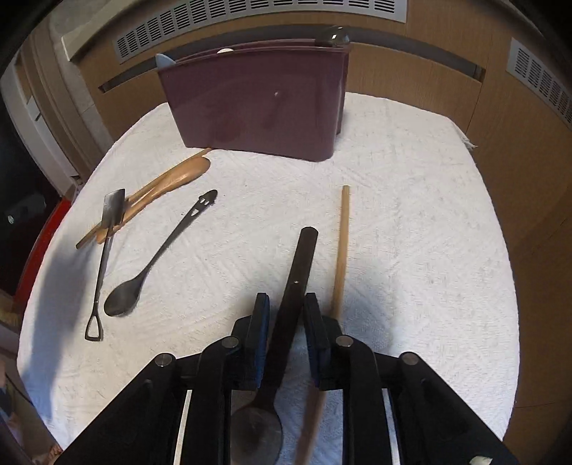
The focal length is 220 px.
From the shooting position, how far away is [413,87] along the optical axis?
245mm

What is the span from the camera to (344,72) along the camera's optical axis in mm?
131

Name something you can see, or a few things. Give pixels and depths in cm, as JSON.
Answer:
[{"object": "black spoon", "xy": [126, 297], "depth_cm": 13.3}, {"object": "dark spoon", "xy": [298, 272], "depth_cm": 13.4}, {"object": "white cloth", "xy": [411, 215], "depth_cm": 15.3}, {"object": "wooden chopstick", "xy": [341, 247], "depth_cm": 14.4}]

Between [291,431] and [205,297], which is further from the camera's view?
[205,297]

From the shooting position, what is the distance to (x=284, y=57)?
11.6 centimetres

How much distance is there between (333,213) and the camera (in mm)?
160

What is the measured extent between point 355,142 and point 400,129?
0.08 m

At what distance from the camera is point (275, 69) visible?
12.7cm

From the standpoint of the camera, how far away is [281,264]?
0.466 ft

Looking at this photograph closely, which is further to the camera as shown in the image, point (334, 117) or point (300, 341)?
point (334, 117)

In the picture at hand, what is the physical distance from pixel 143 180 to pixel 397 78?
15.50 inches

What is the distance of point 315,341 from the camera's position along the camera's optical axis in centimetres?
8.0

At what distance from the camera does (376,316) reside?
118 mm

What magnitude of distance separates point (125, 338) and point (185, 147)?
217 mm

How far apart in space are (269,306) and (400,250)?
9.6 cm

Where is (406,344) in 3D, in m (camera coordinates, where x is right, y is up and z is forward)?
(0.072, -0.060, 0.106)

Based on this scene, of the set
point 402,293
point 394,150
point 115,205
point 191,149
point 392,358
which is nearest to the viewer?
point 392,358

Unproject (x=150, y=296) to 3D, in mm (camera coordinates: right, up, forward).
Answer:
(-97, -39, 136)
